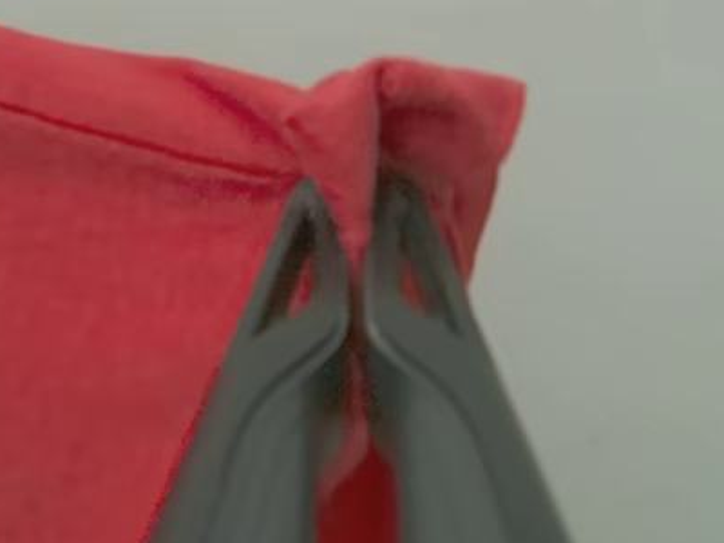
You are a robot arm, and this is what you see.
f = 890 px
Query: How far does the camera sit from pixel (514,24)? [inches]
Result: 19.4
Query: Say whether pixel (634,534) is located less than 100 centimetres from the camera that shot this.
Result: yep
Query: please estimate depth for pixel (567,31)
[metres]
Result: 0.488
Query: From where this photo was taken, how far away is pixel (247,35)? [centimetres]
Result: 53.6
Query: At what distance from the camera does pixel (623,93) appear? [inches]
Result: 19.5
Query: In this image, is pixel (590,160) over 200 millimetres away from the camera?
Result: yep
